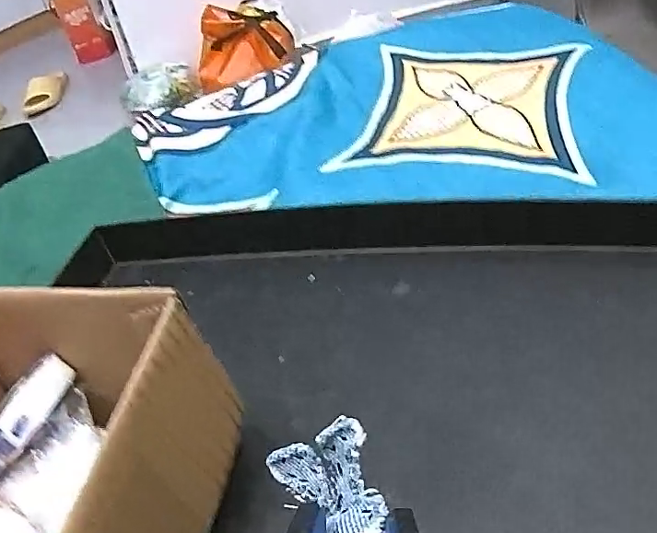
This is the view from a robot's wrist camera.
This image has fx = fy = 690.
(1) Need the closer of the surface at column 123, row 76 and the surface at column 243, row 310 to the camera.
Solution: the surface at column 243, row 310
(2) Estimate the camera's range to the surface at column 289, row 364. (in centimetres)
Solution: 36.4 centimeters
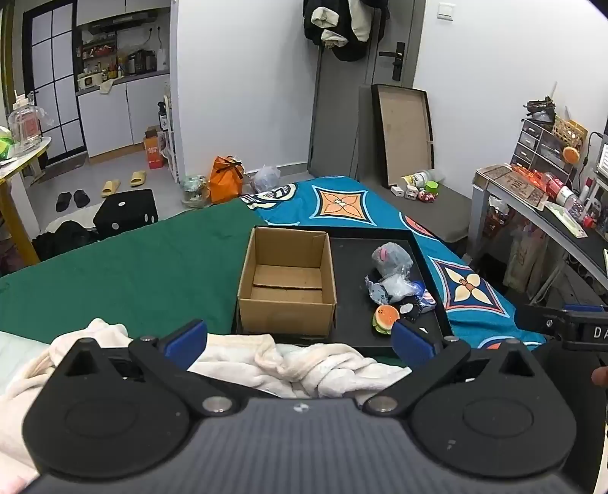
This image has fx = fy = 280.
(3) Need the closer of the surface at column 103, row 168 and the surface at column 354, row 49 to the camera.
Solution: the surface at column 354, row 49
(4) Estimate the camera's range to the surface at column 296, row 298. (in centimetres)
Solution: 55.2 centimeters
